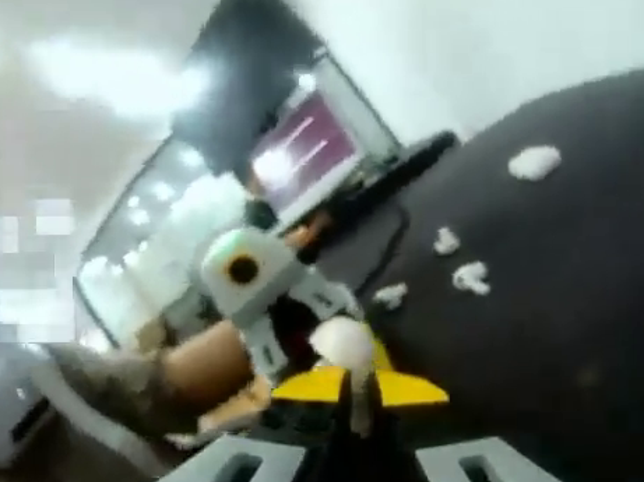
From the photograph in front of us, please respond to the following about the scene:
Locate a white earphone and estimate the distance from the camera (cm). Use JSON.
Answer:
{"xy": [344, 342], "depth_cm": 12.3}

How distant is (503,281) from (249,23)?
0.806 meters

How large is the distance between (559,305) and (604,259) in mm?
38

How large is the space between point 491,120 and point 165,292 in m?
3.489

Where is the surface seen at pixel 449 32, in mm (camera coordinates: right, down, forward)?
(366, -641, 682)

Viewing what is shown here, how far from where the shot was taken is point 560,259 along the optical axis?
131 millimetres

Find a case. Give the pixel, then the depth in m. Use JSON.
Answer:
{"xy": [535, 161], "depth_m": 0.225}

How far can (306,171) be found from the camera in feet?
2.803

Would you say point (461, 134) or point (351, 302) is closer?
point (351, 302)

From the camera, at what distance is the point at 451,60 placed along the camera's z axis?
2.620 ft

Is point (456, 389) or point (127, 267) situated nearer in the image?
point (456, 389)

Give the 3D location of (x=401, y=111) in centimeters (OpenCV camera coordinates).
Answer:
(48.9, -83.0, 171.4)

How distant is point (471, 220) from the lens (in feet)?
0.888

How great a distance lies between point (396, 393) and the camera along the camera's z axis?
0.090 meters

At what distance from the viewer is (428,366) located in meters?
0.149

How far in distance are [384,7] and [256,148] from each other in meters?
0.748

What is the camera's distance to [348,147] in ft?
2.418

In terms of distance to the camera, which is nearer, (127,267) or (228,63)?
(228,63)

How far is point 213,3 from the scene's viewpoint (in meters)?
1.585
